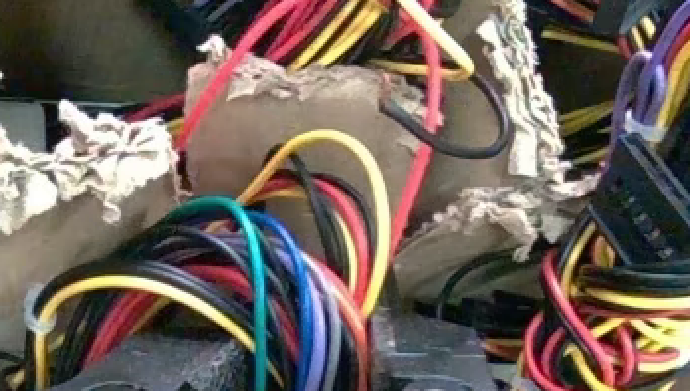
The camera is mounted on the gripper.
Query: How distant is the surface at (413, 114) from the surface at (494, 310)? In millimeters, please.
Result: Looks like 53mm.
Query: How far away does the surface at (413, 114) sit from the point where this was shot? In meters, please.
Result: Around 0.159m.
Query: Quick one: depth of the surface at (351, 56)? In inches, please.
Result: 6.3in or so.
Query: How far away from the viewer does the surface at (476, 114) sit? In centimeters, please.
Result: It's about 16.4cm away.
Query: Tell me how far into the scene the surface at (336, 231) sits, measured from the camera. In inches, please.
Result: The camera is 6.2in from the surface at (336, 231).
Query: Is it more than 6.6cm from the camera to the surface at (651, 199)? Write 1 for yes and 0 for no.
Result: 1
